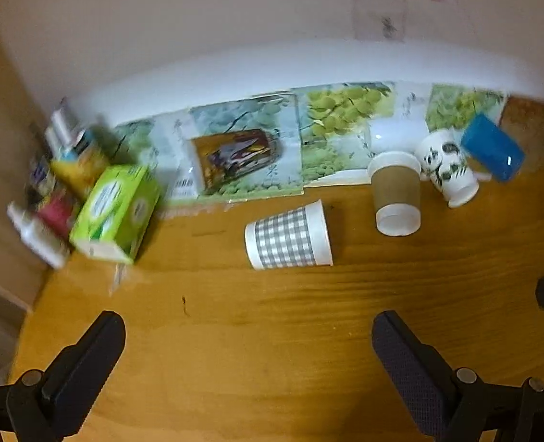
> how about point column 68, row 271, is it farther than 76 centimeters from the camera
Nope
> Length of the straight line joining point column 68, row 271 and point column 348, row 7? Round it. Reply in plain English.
Around 55 centimeters, point to point.
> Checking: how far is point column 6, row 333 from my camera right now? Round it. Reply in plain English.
Roughly 30 centimeters.
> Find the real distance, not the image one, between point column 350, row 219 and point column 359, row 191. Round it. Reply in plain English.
Estimated: 5 centimeters.
